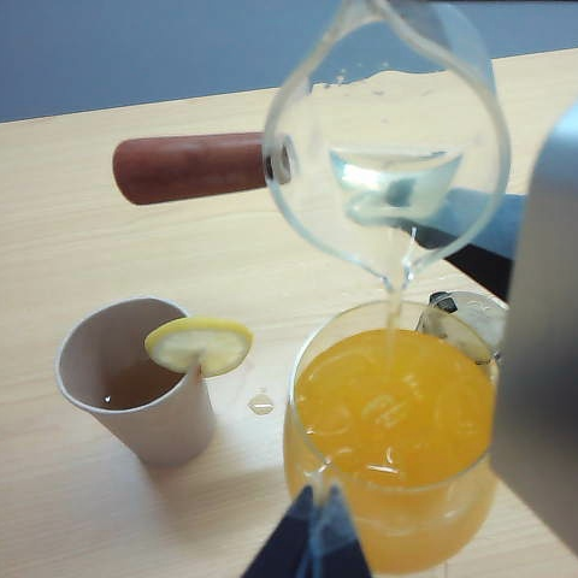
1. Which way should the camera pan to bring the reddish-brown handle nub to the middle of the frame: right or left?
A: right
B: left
B
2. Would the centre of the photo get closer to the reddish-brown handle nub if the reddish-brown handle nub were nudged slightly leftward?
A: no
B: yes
A
